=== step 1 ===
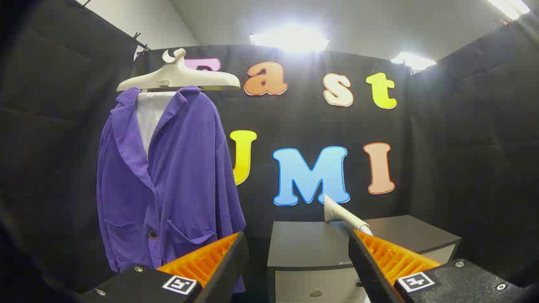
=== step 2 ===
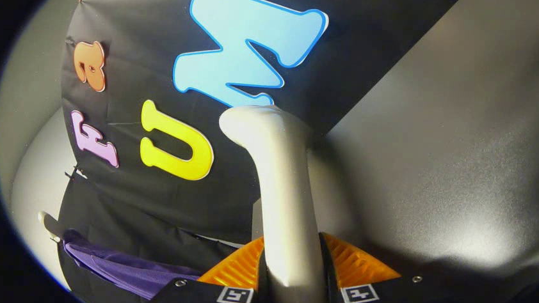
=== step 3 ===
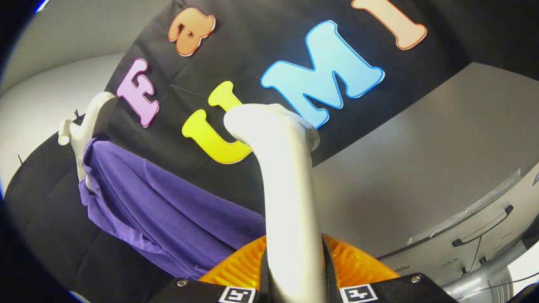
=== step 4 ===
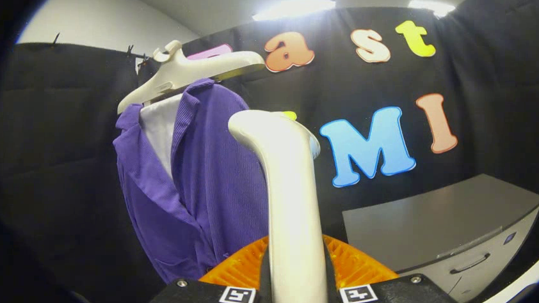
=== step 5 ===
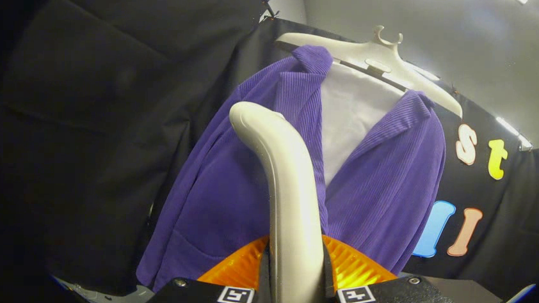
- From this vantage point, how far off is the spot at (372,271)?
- 0.080m
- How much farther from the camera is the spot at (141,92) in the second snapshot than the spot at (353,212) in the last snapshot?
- 0.291m
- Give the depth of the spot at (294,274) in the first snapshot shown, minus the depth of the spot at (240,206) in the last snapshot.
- 0.110m
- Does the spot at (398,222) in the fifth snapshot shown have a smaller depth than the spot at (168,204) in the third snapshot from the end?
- yep
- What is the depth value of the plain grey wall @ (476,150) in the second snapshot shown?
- 0.091m
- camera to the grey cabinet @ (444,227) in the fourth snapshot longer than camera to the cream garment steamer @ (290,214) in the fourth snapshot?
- yep
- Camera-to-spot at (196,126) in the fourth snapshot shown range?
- 0.329m
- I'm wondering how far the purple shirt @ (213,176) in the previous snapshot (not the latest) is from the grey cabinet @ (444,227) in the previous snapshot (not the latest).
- 0.492m
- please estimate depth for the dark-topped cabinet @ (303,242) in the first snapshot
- 0.499m
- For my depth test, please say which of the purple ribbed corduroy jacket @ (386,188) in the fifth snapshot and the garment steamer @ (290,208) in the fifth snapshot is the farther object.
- the purple ribbed corduroy jacket
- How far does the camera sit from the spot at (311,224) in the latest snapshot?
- 0.111m
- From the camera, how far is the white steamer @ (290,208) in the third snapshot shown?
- 0.113m
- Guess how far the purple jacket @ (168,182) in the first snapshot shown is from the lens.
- 0.401m
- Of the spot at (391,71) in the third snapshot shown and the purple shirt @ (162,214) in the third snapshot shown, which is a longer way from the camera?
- the spot at (391,71) in the third snapshot shown
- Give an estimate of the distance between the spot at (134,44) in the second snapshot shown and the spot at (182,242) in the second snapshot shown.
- 1.084m
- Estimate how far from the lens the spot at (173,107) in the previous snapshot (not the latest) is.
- 0.362m
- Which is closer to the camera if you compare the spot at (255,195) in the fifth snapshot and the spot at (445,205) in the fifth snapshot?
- the spot at (255,195) in the fifth snapshot
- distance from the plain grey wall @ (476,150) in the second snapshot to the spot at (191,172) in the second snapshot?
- 0.753m
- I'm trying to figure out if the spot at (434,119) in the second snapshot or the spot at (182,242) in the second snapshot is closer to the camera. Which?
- the spot at (434,119) in the second snapshot
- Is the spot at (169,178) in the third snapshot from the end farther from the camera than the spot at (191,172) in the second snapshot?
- nope
